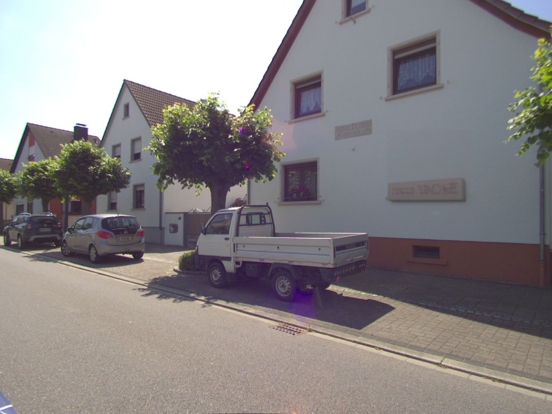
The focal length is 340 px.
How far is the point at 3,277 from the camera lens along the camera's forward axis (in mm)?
8086

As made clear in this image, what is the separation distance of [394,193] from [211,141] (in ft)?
17.5

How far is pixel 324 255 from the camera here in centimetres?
571

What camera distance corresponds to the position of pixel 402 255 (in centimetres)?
979

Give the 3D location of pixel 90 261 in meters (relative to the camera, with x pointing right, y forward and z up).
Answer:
(-6.08, 10.89, -1.75)

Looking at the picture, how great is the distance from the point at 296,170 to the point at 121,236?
6.38 meters

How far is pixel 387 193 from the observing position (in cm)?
1009

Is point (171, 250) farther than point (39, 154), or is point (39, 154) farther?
point (39, 154)

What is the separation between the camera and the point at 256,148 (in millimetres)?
9096

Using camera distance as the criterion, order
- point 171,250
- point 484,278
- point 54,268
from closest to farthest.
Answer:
1. point 484,278
2. point 54,268
3. point 171,250

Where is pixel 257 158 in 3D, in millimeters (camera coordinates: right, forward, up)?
(-543, 9728, 1327)

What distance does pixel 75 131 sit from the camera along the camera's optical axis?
1351 inches

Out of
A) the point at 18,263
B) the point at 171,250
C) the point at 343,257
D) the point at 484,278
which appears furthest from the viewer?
the point at 171,250

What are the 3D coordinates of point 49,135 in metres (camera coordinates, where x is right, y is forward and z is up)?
(-22.62, 32.69, 6.92)

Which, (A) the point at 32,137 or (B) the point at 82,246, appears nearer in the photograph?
(B) the point at 82,246

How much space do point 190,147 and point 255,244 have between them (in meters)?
4.38

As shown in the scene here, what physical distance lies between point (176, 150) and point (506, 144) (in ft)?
26.4

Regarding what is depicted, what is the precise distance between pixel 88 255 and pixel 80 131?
94.8ft

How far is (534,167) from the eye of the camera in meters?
8.04

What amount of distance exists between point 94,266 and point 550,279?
39.1ft

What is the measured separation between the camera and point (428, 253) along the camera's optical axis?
9.53 metres

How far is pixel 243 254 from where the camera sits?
268 inches

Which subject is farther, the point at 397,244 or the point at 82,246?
the point at 82,246
